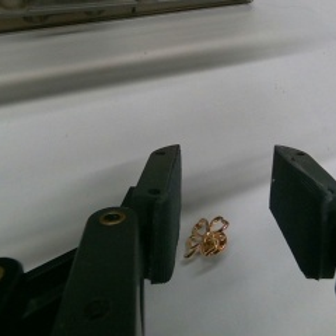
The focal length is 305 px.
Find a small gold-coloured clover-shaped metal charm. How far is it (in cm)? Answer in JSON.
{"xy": [207, 238], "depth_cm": 12.2}
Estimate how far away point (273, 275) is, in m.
0.127
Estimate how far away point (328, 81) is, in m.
0.184
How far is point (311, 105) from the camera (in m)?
0.172
